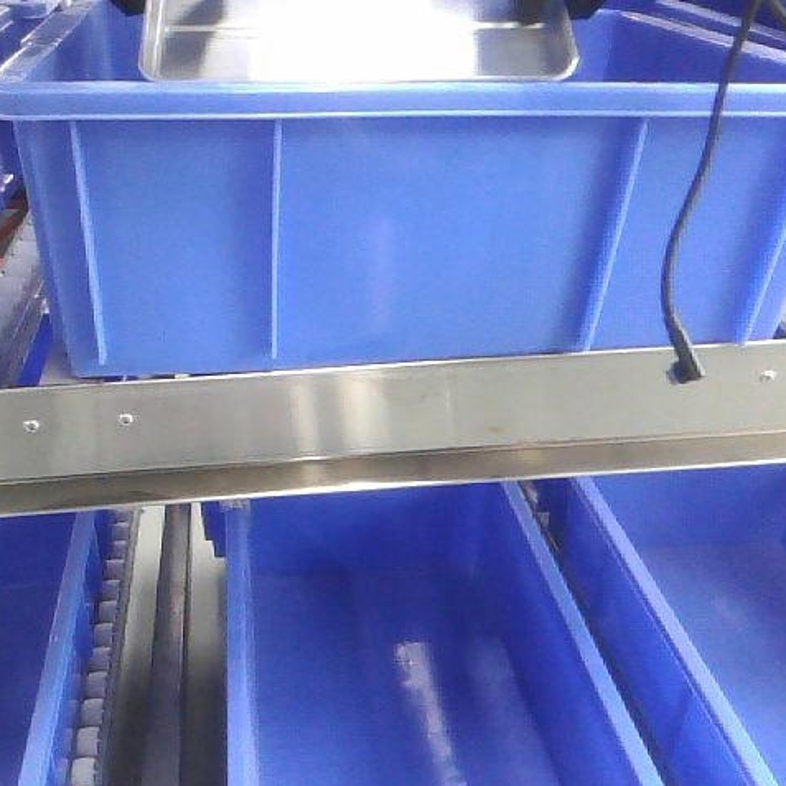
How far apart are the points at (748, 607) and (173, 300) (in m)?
0.912
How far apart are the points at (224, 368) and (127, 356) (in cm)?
5.8
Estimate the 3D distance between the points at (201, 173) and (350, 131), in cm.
8.1
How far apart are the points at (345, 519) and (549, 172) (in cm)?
67.7
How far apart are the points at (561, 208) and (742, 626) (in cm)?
78.0
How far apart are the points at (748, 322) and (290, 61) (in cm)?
32.0
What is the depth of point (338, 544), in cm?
107.0
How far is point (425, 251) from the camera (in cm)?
45.5
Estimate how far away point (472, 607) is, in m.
1.037
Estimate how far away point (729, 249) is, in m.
0.482
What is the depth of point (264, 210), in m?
0.439
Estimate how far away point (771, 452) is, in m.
0.573
